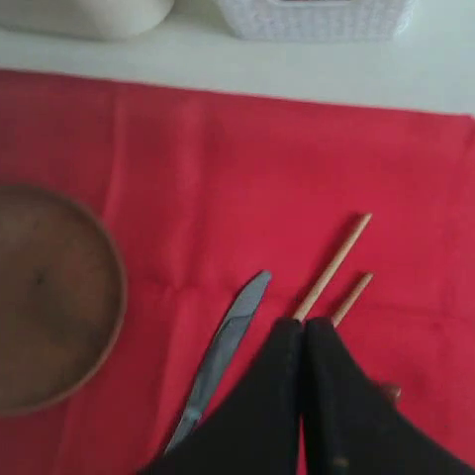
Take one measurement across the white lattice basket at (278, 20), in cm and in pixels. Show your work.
Physical size ~ 12.2 cm
Opposite edges: (227, 20), (408, 20)
Apparent size = 408 - 227 = 181 px
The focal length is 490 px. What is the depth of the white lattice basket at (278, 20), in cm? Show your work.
Distance = focal length * physical size / apparent size = 490 * 12.2 / 181 = 33.0 cm
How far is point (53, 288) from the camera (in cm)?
31.6
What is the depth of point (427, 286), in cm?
31.0
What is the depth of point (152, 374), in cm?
30.7
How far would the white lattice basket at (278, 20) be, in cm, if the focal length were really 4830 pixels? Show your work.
Distance = focal length * physical size / apparent size = 4830 * 12.2 / 181 = 325.6 cm
